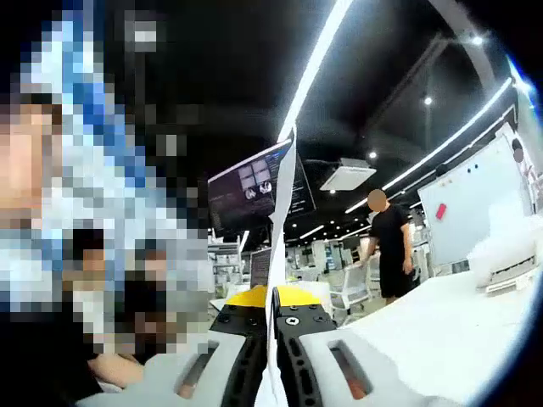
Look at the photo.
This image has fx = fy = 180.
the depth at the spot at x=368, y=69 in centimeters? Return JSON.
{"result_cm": 147.0}

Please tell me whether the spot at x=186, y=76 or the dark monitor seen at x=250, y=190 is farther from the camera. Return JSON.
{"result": "spot at x=186, y=76"}

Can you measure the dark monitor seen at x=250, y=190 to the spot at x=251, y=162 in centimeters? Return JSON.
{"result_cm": 14.3}

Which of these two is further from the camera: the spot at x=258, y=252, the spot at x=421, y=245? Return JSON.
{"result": "spot at x=421, y=245"}

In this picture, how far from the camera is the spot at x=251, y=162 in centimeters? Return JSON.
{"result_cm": 87.9}

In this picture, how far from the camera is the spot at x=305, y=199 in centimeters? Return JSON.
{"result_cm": 77.0}

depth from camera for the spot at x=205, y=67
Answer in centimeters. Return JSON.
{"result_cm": 145.4}

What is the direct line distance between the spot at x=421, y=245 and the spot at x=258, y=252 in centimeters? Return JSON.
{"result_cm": 331.6}

